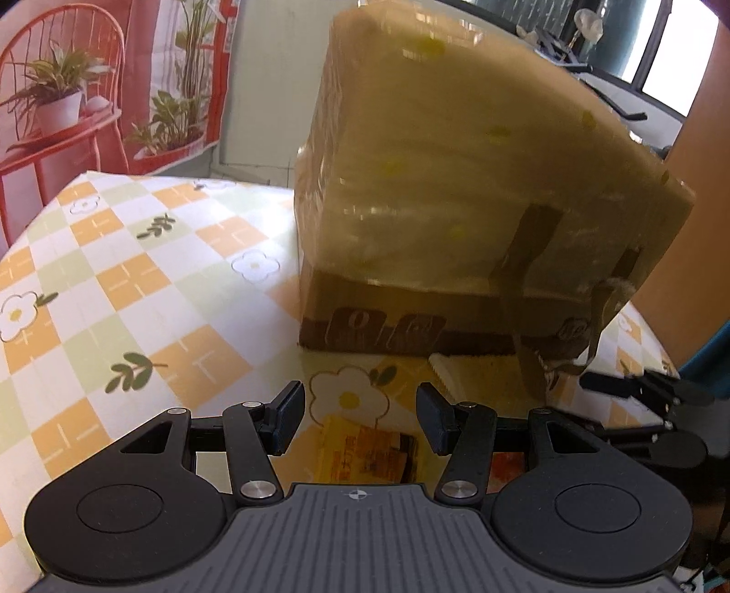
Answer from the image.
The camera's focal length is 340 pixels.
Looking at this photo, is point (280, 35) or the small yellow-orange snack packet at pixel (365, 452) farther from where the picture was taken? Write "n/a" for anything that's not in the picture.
Point (280, 35) is farther.
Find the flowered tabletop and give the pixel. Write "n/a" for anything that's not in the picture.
(137, 283)
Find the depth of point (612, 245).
Looks like 18.5 cm.
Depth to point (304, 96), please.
It's about 122.9 cm away.
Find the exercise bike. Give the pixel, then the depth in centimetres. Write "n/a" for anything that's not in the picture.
n/a
